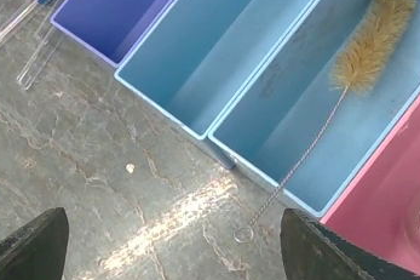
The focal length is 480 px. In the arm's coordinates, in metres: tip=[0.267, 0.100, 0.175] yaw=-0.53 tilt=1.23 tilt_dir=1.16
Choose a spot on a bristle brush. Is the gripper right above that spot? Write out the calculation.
Bristle brush: at (376, 50)
Spot straight below the gripper: (260, 278)
Gap right in the picture ≈ 0.082 m
Gap up in the picture ≈ 0.119 m
Picture right, in the arm's axes = (cos(yaw), sin(yaw)) = (cos(-0.53), sin(-0.53)) = (0.863, -0.506)
Picture up, in the arm's axes = (-sin(yaw), cos(yaw)) = (0.506, 0.863)
Move = gap right × picture right + gap up × picture up = 0.082 × (0.863, -0.506) + 0.119 × (0.506, 0.863) = (0.131, 0.061) m
New position = tip + move = (0.267, 0.100) + (0.131, 0.061) = (0.398, 0.161) m
Length of the move = √(0.131² + 0.061²) = 0.145 m
Lined up (within 0.02 m)? 0.145 ≥ 0.02, so no
